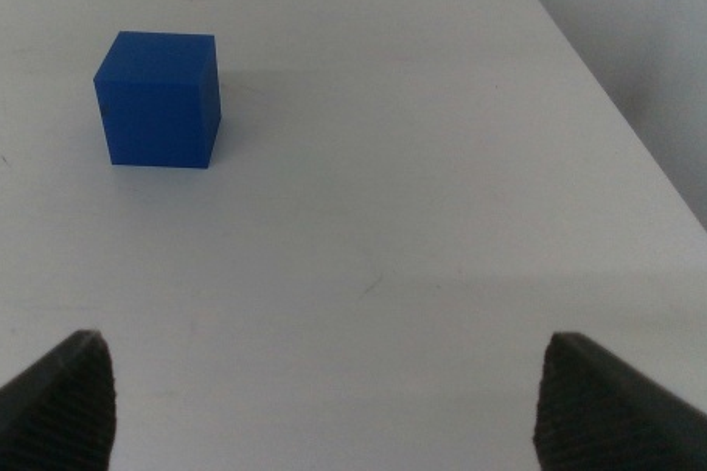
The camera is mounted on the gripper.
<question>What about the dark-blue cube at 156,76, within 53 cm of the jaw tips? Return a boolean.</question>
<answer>True</answer>
